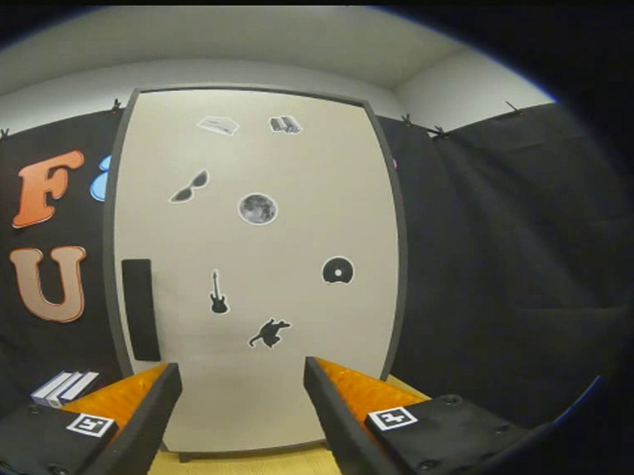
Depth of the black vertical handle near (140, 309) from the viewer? Approximately 24.6 cm.
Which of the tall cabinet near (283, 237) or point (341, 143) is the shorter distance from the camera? The tall cabinet near (283, 237), by the look of it.
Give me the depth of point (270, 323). The depth is 31.9 cm.
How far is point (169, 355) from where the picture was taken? Looks like 26.7 cm.
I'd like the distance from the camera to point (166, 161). Its depth is about 29.3 cm.
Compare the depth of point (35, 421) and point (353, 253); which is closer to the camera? Point (35, 421), it seems.
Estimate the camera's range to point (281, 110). Close to 36.7 cm.
